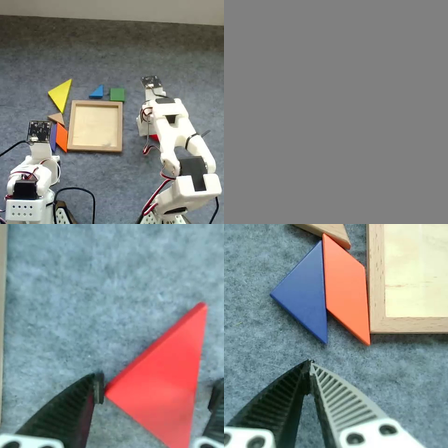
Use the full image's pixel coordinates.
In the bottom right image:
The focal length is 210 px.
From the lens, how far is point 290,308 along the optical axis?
0.12 metres

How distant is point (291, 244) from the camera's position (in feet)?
0.45

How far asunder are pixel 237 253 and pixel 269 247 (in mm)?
21

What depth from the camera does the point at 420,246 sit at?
5.48 inches

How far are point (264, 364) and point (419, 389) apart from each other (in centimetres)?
9.8

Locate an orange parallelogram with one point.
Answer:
(346, 303)

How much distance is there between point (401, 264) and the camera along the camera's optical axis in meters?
0.14

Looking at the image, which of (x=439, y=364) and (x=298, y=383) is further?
(x=439, y=364)

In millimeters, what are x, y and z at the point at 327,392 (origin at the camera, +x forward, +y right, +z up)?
(96, -4, -26)

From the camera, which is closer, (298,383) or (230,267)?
(298,383)

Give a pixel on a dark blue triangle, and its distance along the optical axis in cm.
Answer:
(305, 303), 12.6 cm

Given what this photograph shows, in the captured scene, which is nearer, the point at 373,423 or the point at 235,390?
the point at 373,423

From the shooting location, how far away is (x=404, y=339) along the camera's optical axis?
0.14 metres

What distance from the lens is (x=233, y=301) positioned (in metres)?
0.13

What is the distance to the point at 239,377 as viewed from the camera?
5.11 inches

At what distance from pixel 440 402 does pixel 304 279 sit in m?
0.11

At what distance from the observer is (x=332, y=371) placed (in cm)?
13.2

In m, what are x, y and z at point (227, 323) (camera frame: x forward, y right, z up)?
(0.132, -0.069, 0.008)

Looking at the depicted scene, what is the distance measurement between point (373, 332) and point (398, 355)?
0.073 ft
